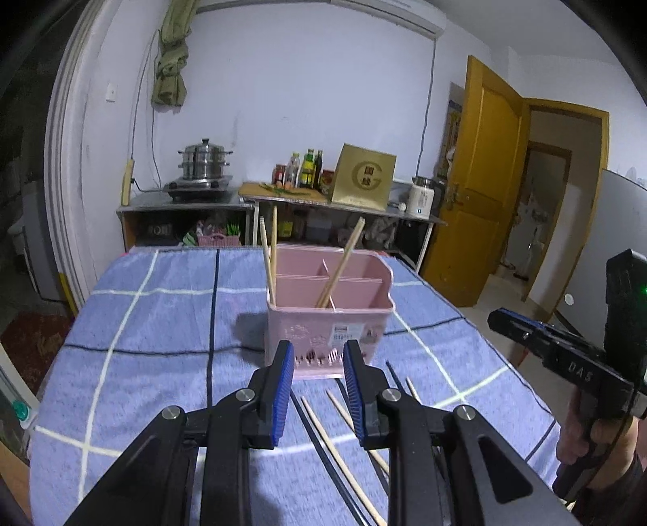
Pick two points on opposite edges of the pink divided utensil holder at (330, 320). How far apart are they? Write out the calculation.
Physical size ~ 17.2 cm
Opposite edges: (329, 247), (330, 377)
Apparent size = sqrt((330 - 329)**2 + (377 - 247)**2) = 130 px
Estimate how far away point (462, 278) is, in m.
1.763
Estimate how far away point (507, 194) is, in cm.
145.6
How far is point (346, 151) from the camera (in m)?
1.093
